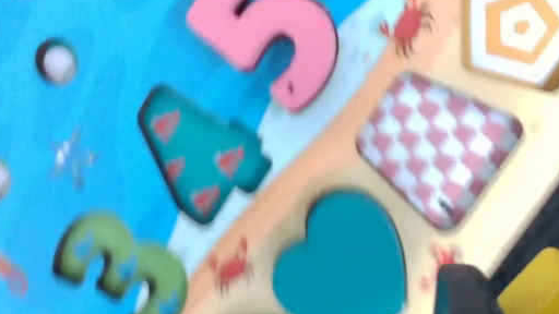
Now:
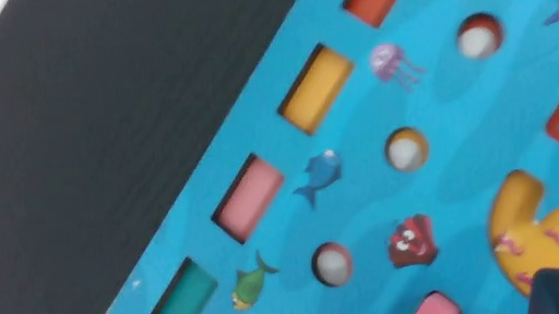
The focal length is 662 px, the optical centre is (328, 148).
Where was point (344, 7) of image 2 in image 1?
out of view
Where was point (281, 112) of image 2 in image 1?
out of view
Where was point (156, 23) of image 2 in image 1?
out of view
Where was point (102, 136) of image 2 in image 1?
out of view
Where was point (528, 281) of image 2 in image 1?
out of view
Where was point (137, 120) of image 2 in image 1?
out of view
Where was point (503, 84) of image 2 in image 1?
out of view
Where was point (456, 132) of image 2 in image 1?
out of view
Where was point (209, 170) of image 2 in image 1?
out of view
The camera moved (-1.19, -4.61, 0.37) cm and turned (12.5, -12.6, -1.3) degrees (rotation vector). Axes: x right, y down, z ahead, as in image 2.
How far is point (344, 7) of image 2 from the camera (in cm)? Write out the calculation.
In image 1: out of view, so can't triangulate
Estimated depth: about 18.4 cm
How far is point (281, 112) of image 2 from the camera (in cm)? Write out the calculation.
In image 1: out of view, so can't triangulate
Estimated depth: about 18.7 cm
